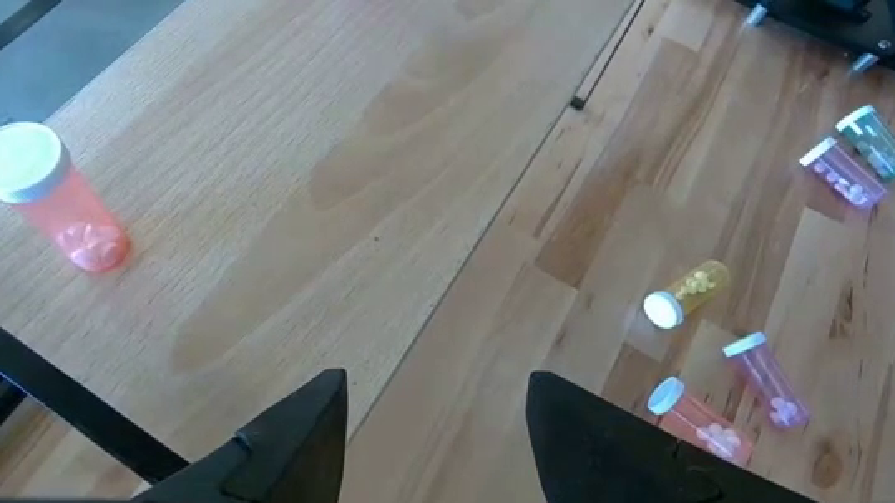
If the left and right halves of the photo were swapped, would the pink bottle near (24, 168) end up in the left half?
No.

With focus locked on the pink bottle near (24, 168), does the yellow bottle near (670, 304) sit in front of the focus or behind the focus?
Behind the focus.

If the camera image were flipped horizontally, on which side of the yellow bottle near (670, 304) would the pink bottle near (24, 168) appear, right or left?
Right.

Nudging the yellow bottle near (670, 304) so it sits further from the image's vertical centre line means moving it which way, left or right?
Right.

